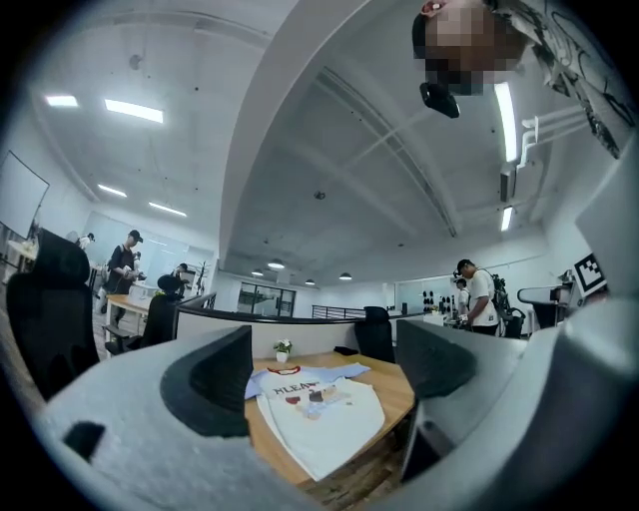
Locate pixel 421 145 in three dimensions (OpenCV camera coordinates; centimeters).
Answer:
(150.3, -165.7, 179.7)

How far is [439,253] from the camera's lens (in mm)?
4438

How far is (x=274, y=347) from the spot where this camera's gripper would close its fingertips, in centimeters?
98.3

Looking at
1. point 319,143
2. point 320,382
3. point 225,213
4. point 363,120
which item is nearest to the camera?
point 320,382

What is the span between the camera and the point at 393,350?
130.7cm

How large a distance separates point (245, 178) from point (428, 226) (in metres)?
4.936

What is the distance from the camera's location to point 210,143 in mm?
2111

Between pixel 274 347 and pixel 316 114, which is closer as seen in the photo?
pixel 274 347

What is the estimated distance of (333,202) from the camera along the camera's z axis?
3498mm

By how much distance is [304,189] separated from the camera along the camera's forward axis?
3.134 meters

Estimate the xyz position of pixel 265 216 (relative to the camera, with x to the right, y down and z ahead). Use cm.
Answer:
(-165.5, -100.3, 396.4)

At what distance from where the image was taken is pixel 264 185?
2.991 metres

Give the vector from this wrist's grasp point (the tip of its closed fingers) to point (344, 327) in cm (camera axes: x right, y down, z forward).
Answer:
(17.7, 63.9, 116.8)

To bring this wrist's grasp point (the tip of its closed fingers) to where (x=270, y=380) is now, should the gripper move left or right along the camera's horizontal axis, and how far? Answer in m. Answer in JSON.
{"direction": "left", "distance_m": 0.257}

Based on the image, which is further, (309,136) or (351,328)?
(309,136)

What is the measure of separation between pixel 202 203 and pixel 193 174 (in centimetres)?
122.6

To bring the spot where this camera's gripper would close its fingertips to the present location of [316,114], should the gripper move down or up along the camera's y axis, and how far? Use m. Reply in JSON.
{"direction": "up", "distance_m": 2.014}

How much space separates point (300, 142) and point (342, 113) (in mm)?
830

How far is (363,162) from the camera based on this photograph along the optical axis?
7.993 ft

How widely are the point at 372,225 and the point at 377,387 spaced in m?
4.230

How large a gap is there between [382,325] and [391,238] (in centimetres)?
418.6

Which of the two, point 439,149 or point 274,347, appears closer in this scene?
point 274,347

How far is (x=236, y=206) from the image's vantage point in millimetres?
1736

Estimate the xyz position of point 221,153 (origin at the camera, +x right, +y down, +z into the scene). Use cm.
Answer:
(-210.1, -201.2, 237.5)

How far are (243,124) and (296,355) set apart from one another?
64.98 inches

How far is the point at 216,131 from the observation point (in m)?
1.910

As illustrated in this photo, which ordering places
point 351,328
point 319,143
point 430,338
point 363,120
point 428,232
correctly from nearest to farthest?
point 430,338 → point 351,328 → point 363,120 → point 319,143 → point 428,232
